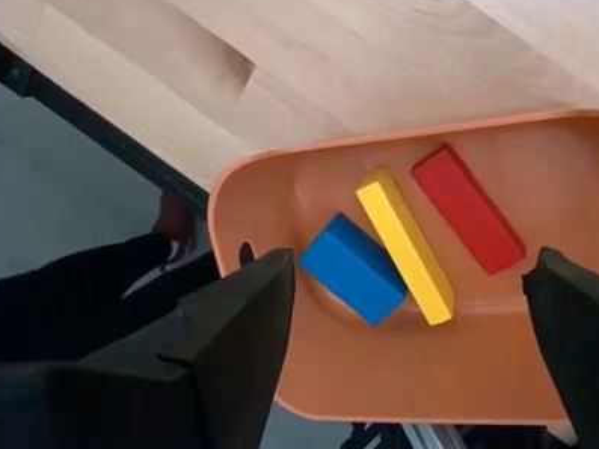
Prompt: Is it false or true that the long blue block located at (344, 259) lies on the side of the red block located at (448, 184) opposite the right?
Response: True.

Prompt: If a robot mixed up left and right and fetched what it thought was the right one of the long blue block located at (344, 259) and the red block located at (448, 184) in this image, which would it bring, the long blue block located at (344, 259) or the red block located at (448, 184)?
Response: The long blue block.

